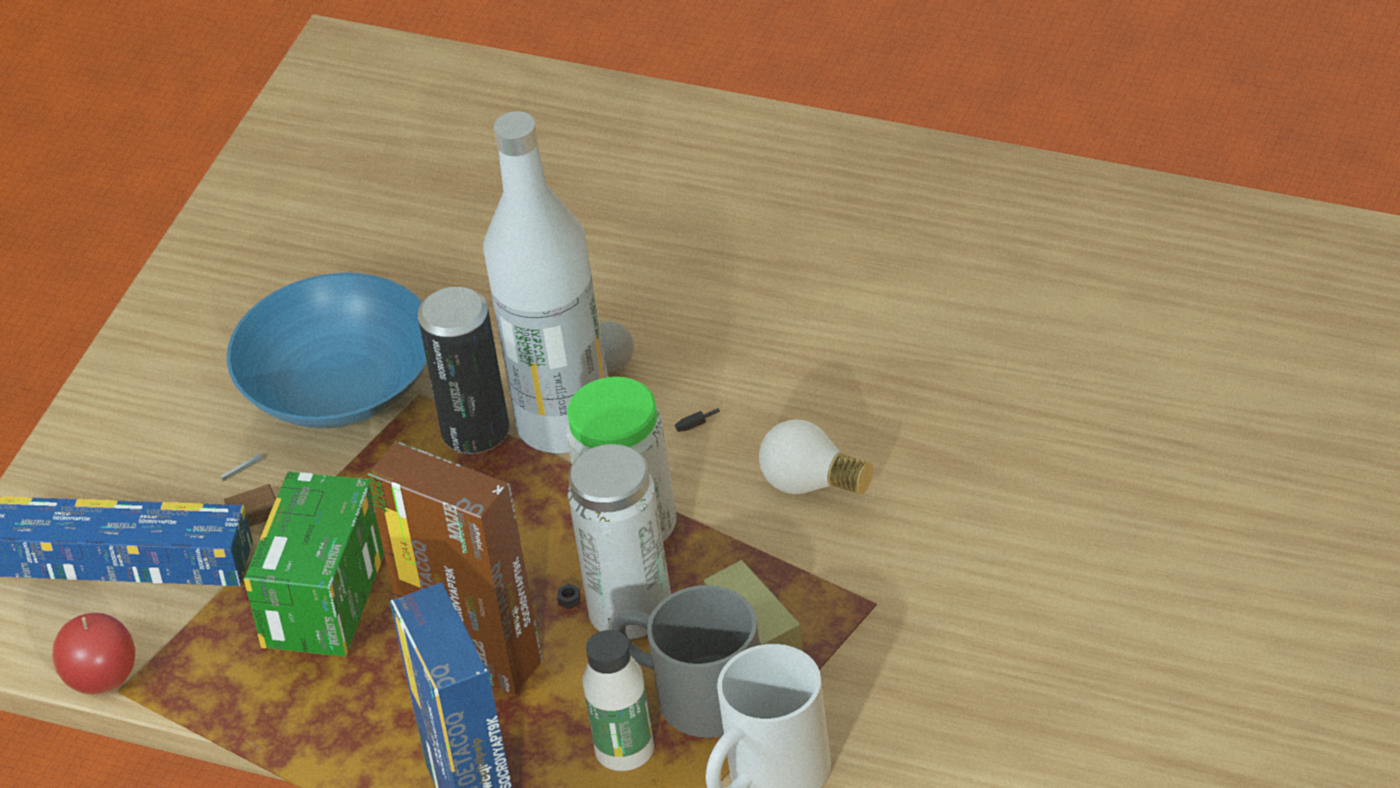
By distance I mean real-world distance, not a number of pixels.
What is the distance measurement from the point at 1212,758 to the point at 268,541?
70.5cm

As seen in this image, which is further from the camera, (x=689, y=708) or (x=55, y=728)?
(x=55, y=728)

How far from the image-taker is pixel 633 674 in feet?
10.230

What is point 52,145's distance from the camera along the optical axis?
5047 mm

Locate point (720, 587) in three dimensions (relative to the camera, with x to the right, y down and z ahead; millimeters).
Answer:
(15, 138, 3183)

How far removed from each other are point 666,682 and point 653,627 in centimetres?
4.1

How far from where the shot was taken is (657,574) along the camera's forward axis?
3.222m

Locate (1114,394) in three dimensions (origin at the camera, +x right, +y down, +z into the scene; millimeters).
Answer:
(316, 0, 3390)

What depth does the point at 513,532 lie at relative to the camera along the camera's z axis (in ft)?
10.329

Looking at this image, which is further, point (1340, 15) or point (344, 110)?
point (1340, 15)

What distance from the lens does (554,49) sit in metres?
5.079

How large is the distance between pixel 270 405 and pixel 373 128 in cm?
34.5

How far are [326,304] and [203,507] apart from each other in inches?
9.51

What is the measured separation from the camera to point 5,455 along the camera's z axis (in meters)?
4.697

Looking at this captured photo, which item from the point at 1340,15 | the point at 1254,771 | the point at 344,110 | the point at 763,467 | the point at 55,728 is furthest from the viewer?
the point at 1340,15

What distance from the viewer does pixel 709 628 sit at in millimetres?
3213

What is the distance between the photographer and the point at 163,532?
332.5cm
